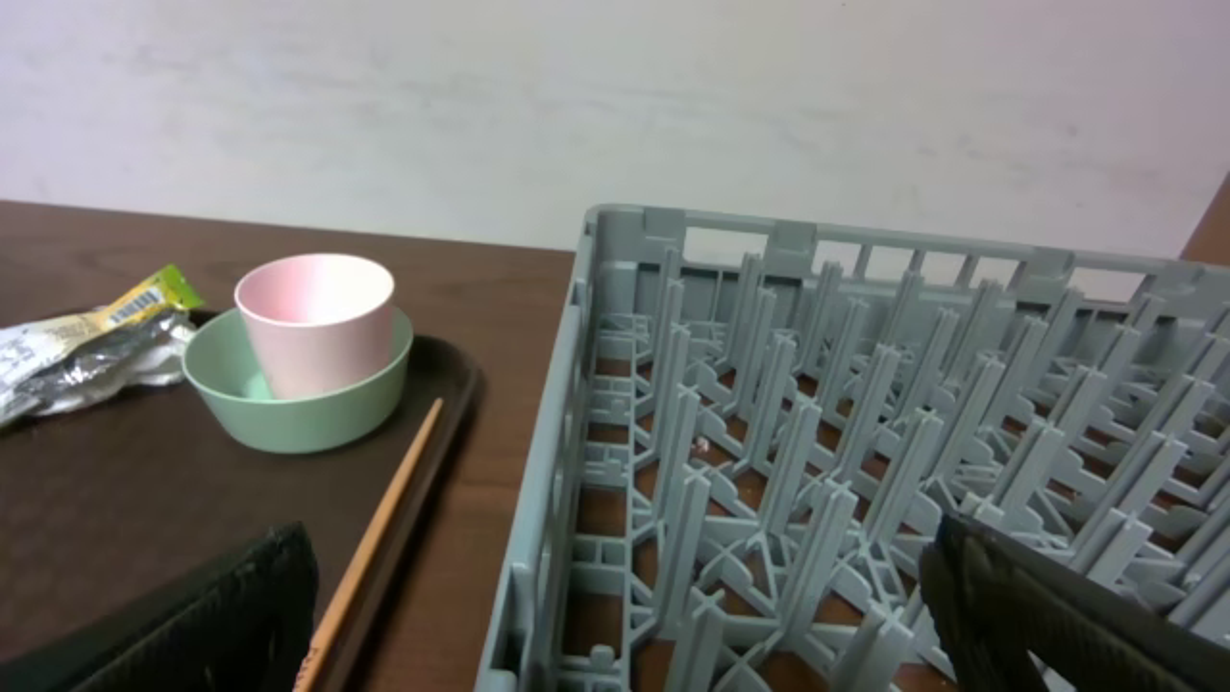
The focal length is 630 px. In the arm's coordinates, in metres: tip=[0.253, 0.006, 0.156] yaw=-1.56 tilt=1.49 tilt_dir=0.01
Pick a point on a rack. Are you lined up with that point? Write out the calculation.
Rack: pixel (865, 443)
Spot straight below the gripper: below the picture
Error right in the picture ≈ 0.144 m
Error up in the picture ≈ 0.200 m
Picture right, in the arm's axes = (cos(yaw), sin(yaw)) = (cos(-1.56), sin(-1.56)) = (0.011, -1.000)
Picture up, in the arm's axes = (-sin(yaw), cos(yaw)) = (1.000, 0.011)
Move = error right * picture right + error up * picture up = 0.144 * (0.011, -1.000) + 0.200 * (1.000, 0.011) = (0.202, -0.142) m
Goal = tip + move = (0.253, 0.006) + (0.202, -0.142) = (0.455, -0.136) m
Length of the move = sqrt(0.202^2 + (-0.142)^2) = 0.247 m
Lined up (within 0.02 m)? 0.247 >= 0.02, so no
